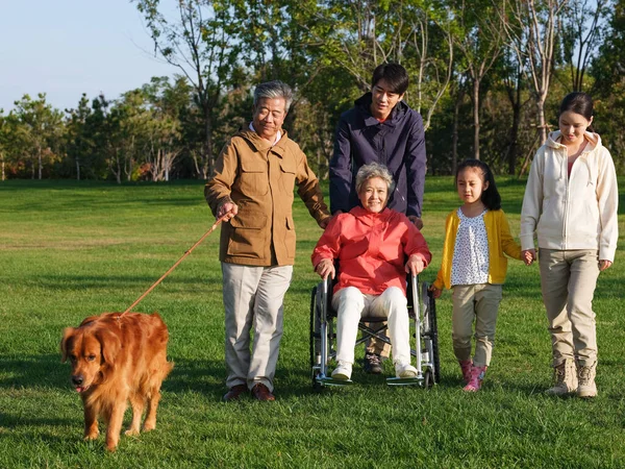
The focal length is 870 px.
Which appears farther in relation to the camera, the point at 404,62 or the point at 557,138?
the point at 404,62

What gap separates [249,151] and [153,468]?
2.49 metres

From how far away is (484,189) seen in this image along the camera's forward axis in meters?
6.32

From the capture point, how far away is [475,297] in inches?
245

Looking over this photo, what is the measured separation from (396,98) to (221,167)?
141 centimetres

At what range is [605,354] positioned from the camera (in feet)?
24.3

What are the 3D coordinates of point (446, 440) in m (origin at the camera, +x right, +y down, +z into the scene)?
(0.71, 1.09, 4.62)

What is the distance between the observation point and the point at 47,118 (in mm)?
62062

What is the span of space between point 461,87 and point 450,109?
9.72 feet

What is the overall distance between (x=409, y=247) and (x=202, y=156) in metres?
58.9

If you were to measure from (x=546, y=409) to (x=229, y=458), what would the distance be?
2.01 meters

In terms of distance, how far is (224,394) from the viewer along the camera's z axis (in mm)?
6180

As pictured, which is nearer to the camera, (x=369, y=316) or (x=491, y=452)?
(x=491, y=452)

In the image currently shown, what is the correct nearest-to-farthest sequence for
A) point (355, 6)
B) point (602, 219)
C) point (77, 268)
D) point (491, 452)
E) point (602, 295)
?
1. point (491, 452)
2. point (602, 219)
3. point (602, 295)
4. point (77, 268)
5. point (355, 6)

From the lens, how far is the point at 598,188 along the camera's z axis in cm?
584

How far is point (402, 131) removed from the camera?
6.62 metres

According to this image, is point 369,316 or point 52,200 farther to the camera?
point 52,200

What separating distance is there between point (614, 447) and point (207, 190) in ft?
10.2

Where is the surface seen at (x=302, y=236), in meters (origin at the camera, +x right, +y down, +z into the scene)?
(-0.25, 0.04, 21.80)

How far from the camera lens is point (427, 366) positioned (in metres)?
5.90

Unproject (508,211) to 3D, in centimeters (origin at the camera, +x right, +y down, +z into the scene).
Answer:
(644, -77, 2864)

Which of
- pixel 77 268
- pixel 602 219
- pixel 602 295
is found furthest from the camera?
pixel 77 268

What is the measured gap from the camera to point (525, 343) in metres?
8.07
